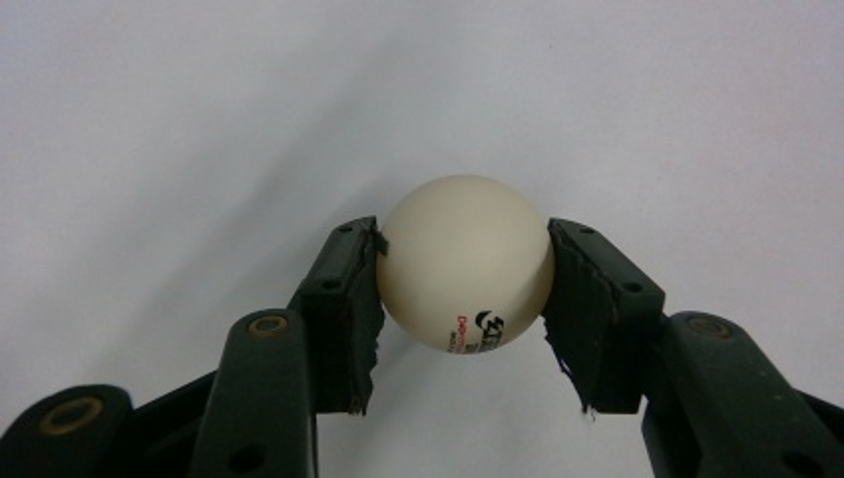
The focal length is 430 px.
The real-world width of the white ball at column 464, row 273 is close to 1.3 in.
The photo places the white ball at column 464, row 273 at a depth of 2.9 in.
